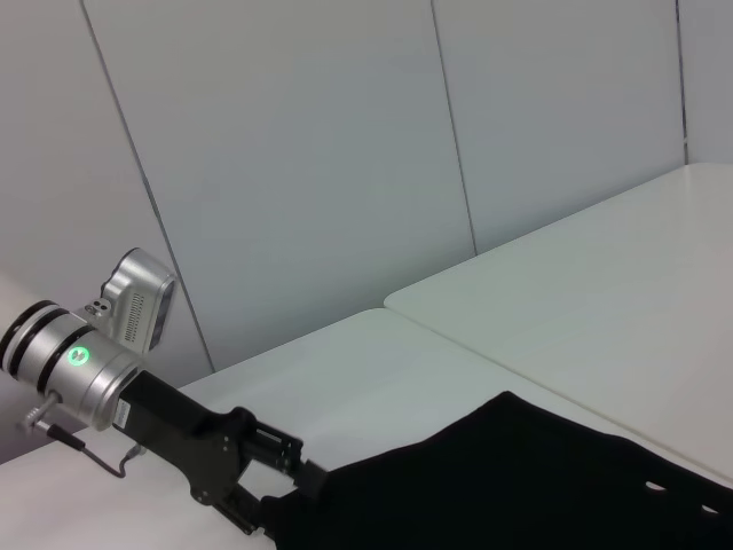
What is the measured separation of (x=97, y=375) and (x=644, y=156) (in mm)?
869

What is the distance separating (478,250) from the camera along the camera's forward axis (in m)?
0.983

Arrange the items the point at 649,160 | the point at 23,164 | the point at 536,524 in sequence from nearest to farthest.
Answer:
the point at 536,524
the point at 23,164
the point at 649,160

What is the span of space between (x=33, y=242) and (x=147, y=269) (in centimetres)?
27.3

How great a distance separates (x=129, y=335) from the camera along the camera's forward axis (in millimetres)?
545

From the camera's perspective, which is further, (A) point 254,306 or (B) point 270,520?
(A) point 254,306

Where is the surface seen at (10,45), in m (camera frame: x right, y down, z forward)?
(-0.352, -0.225, 0.680)

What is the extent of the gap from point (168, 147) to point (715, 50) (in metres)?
0.745

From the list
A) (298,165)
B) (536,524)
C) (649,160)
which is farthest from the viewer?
(649,160)

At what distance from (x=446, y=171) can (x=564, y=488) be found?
1.730 ft

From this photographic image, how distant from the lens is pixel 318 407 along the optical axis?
26.51 inches

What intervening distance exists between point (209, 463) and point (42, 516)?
0.242 metres

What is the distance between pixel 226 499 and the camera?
1.619ft

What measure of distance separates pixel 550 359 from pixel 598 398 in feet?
0.268

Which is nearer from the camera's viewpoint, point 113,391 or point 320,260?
point 113,391

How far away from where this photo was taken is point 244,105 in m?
0.792

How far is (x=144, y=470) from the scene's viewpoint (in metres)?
0.639

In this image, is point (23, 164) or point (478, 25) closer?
point (23, 164)

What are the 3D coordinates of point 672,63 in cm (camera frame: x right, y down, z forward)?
(43.6, -31.0, 102.0)

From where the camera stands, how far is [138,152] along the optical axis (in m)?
0.759

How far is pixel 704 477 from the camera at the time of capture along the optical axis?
0.467 m

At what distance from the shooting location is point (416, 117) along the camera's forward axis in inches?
34.80

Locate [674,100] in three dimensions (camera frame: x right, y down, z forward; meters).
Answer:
(0.447, -0.262, 1.041)
